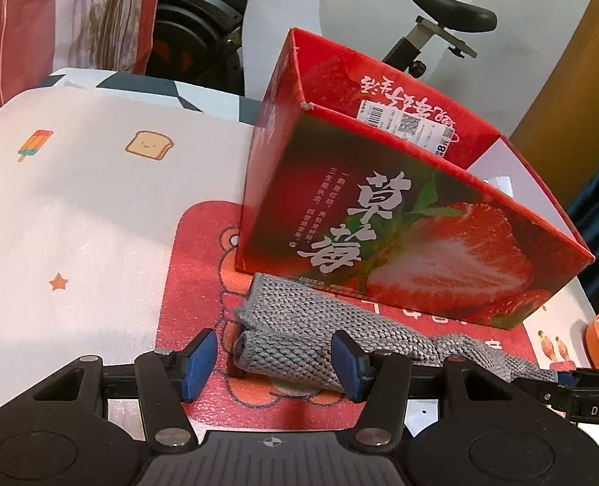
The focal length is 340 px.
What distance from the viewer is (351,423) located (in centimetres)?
19.1

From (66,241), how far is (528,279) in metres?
0.367

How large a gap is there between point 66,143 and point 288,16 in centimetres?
76.9

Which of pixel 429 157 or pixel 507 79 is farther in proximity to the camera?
pixel 507 79

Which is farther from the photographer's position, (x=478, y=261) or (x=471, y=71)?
(x=471, y=71)

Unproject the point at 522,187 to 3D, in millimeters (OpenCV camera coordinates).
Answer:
(267, -68, 338)

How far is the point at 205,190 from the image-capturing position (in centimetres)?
28.1

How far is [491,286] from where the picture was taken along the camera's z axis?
25.5 cm

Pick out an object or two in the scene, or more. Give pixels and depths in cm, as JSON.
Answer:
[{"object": "red strawberry box", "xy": [394, 222], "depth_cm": 20.3}, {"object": "white printed tablecloth", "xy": [53, 232], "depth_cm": 19.3}, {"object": "exercise bike", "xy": [439, 32], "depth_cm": 75.0}, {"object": "grey knitted cloth", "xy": [307, 332], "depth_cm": 17.1}]

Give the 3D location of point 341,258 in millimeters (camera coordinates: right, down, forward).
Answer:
(28, 10, 226)

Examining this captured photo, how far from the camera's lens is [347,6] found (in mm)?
924

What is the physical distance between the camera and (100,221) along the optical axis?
0.217m

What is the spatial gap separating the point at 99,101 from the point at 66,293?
0.854ft

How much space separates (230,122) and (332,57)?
0.140 m

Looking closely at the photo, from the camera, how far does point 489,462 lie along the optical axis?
4.6 centimetres

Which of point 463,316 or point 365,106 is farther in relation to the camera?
point 365,106

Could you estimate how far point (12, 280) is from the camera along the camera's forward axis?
6.16 inches

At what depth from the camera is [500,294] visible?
26.4cm
